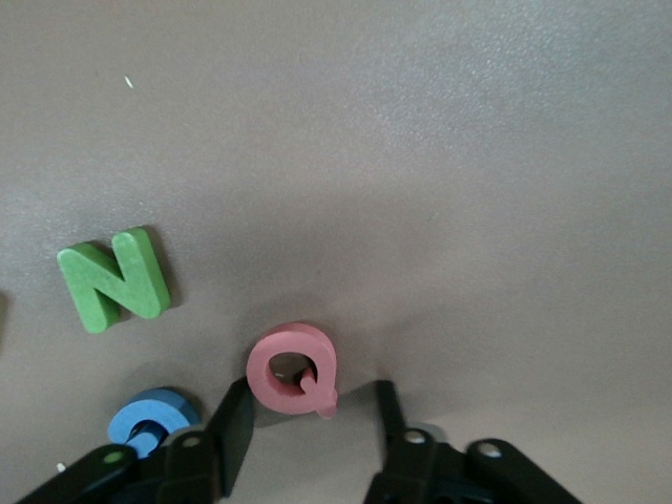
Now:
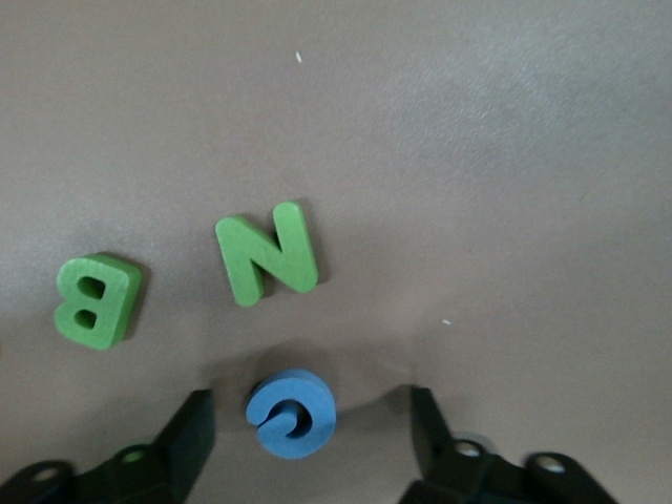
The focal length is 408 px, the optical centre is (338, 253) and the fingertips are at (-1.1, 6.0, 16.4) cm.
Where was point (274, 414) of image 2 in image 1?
[136, 433]
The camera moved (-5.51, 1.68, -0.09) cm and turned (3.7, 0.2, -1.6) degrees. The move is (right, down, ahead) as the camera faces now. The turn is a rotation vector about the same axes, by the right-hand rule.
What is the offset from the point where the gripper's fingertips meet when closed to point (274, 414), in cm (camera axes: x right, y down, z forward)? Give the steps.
Match in image 1: (136, 433)
Lens distortion: small
Corrected for the turn = (136, 433) rotated by (-3.7, -0.2, 1.6) degrees = (122, 460)
Shift in x = 122 - 274 = -152 px
Pixels from centre = 122 - 338 = -216 px
Depth = (focal length * move right - pixels from centre * move ahead) / shift = (408 * (-5.51) - (-216) * (-0.09)) / (-152) = (-2248.08 - 19.44) / (-152) = -2267.52 / (-152) = 14.9 cm
Right of the camera = (x - centre x) * depth / focal length = (274 - 338) * 14.9 / 408 = -2.3 cm
Down from the camera = (y - centre y) * depth / focal length = (414 - 253) * 14.9 / 408 = 5.9 cm
Offset = (right, down, depth) - fingertips = (-2.3, 5.9, 14.9) - (-1.1, 6.0, 16.4) = (-1.2, -0.1, -1.5) cm
Between the fingers? yes
